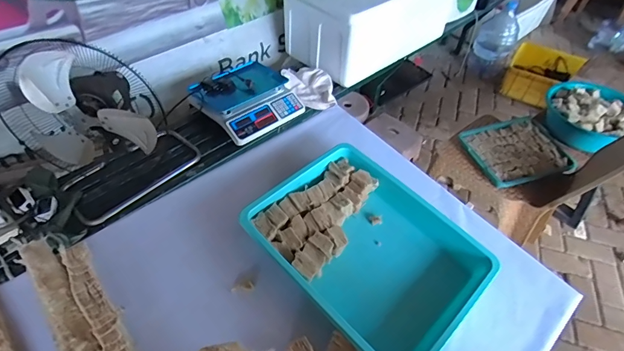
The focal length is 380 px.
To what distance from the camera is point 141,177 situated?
1211 millimetres

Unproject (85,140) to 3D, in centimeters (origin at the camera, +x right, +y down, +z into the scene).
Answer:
(-62.5, -9.6, 104.1)

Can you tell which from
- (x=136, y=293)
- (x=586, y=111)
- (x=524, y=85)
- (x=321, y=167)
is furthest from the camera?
(x=524, y=85)

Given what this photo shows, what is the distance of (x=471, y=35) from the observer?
227.1 centimetres

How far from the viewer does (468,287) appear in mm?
602

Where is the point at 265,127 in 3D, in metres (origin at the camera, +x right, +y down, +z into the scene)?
(-0.167, -0.172, 1.351)

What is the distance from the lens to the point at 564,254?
1557mm

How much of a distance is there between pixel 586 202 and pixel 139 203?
6.051 feet

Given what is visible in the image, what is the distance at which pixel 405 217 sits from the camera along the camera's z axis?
0.670 m

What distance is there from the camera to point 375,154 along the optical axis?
77.2 cm

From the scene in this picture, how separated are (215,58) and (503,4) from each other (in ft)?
5.326

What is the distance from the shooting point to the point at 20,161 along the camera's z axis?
4.246 feet

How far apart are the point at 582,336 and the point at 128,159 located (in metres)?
1.711

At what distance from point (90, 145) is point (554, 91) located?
5.047 ft

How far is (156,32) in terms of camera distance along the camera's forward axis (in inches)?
57.03

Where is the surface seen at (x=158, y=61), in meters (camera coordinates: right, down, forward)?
(-0.614, -0.455, 1.510)

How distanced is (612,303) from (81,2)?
7.107 feet

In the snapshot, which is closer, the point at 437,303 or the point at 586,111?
the point at 437,303

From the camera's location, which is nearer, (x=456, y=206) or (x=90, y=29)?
(x=456, y=206)

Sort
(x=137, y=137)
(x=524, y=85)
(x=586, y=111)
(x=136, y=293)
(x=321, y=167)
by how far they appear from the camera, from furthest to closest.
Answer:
(x=524, y=85)
(x=586, y=111)
(x=137, y=137)
(x=321, y=167)
(x=136, y=293)

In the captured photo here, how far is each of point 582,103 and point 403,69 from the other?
3.372 ft

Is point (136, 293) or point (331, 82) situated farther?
point (331, 82)

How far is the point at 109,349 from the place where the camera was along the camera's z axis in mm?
479
